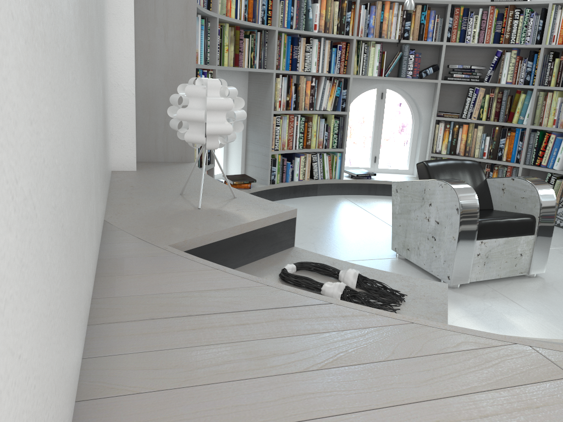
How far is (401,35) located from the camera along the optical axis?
505 centimetres

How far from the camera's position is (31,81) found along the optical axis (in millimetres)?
504

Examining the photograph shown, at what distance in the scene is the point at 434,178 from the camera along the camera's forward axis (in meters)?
3.43

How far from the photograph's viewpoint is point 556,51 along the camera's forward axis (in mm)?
4804

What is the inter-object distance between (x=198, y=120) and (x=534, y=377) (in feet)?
4.65

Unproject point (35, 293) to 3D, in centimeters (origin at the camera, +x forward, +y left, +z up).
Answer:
(51, 26, -10)

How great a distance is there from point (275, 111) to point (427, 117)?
6.27ft

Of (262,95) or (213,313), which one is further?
(262,95)

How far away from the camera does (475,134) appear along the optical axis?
5104 mm

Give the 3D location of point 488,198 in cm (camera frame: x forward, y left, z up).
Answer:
(355, -151, -1)

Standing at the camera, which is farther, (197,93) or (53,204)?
(197,93)

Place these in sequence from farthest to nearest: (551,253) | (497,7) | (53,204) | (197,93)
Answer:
1. (497,7)
2. (551,253)
3. (197,93)
4. (53,204)

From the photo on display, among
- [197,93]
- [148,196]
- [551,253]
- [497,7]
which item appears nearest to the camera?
[197,93]

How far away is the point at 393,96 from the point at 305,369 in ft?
105

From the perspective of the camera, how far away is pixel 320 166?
17.0ft

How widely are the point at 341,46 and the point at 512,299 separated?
120 inches

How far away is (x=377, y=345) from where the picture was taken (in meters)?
1.06

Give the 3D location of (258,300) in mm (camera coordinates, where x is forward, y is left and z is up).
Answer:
(1234, 58, -265)

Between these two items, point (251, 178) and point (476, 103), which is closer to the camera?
point (251, 178)

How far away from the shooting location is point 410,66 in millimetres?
5084

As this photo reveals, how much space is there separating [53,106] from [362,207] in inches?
172

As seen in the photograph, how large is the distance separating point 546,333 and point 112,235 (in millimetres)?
2270

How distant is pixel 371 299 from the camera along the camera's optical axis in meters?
1.65
